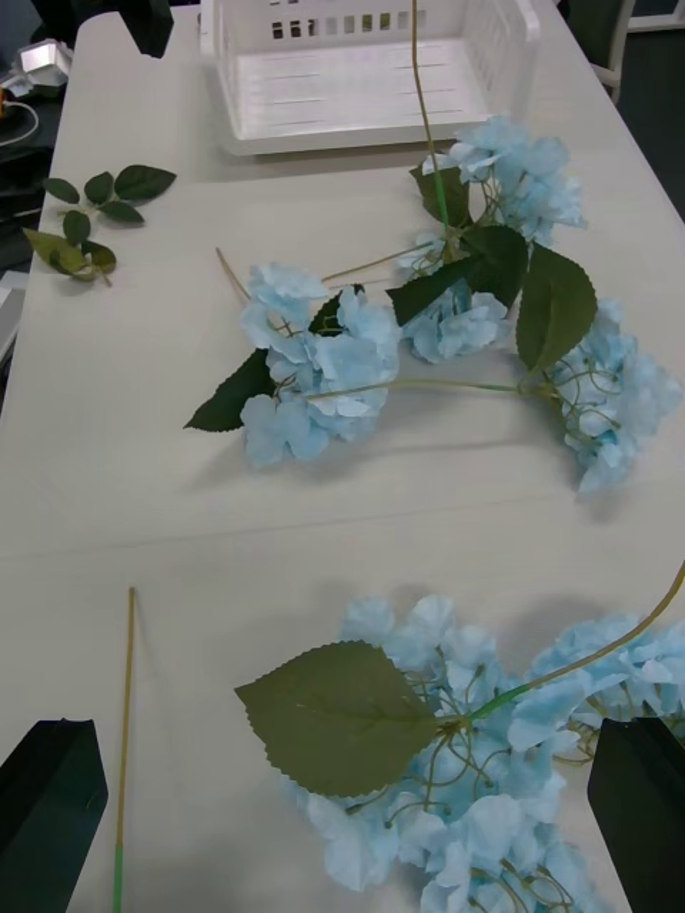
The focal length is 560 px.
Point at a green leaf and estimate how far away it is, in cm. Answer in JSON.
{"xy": [334, 718], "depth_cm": 32.8}
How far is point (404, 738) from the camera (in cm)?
32.0
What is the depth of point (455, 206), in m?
0.58
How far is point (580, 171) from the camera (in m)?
0.67
